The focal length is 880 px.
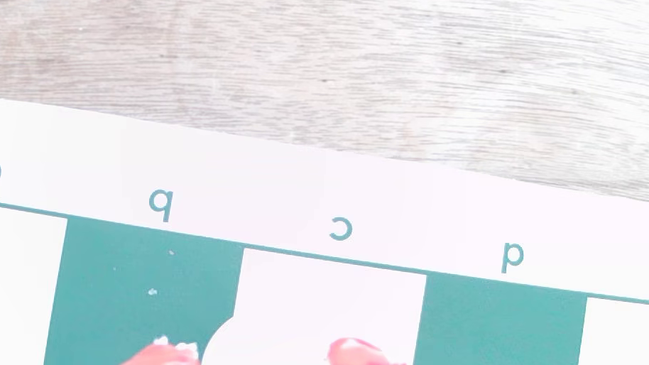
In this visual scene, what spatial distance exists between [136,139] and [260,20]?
0.037m

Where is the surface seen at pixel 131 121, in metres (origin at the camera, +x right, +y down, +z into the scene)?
(-0.040, -0.013, 0.182)

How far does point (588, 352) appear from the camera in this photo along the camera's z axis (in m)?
0.180

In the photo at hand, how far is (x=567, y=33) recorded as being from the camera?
19.4cm

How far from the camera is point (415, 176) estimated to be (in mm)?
184

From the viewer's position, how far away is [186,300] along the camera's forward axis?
17.6 centimetres

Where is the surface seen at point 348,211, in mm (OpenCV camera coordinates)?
(5, 6, 182)

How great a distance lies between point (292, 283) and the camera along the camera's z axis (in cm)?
17.8

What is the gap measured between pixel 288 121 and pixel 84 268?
0.053 metres

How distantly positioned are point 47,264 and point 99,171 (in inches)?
0.89

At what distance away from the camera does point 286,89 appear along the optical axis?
186mm

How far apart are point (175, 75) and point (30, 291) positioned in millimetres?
56

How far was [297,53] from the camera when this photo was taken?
0.188 meters

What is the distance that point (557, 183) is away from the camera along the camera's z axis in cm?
18.7

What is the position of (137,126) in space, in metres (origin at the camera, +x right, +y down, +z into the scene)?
(-0.039, -0.012, 0.182)

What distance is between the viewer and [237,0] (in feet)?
0.622

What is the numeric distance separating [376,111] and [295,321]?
0.048 meters

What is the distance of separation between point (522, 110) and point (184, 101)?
0.243ft
